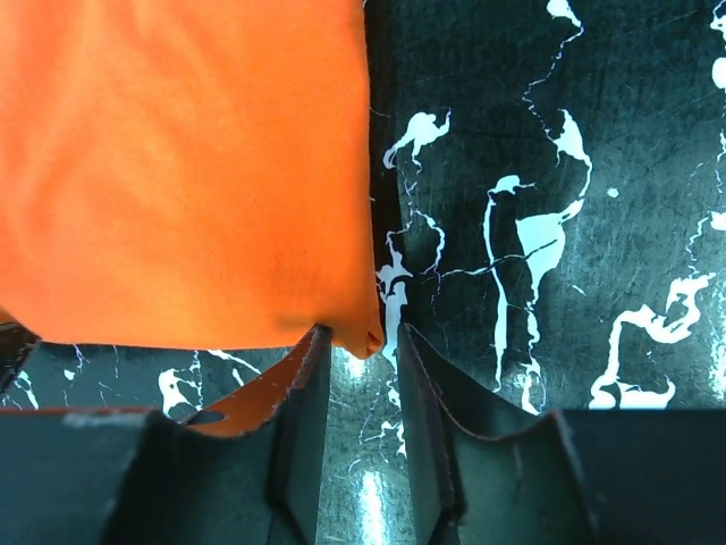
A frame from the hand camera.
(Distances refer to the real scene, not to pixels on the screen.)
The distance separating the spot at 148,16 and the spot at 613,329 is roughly 166mm.
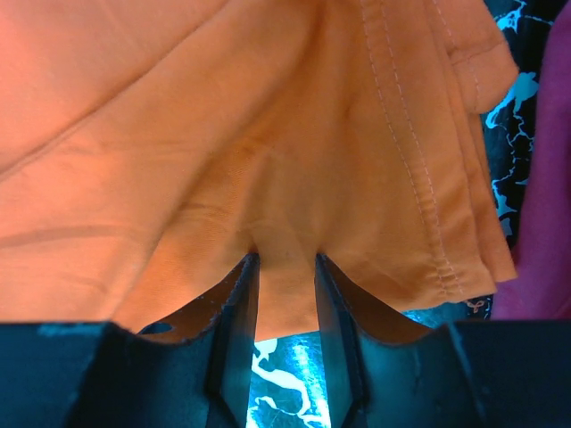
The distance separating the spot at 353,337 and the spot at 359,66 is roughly 85mm.
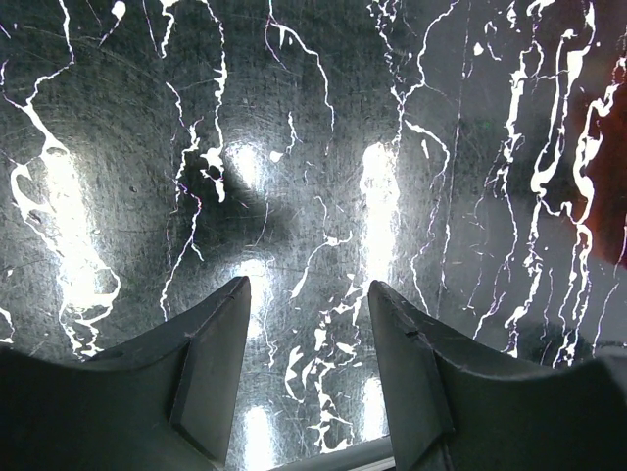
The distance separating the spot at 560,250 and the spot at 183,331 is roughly 294mm.
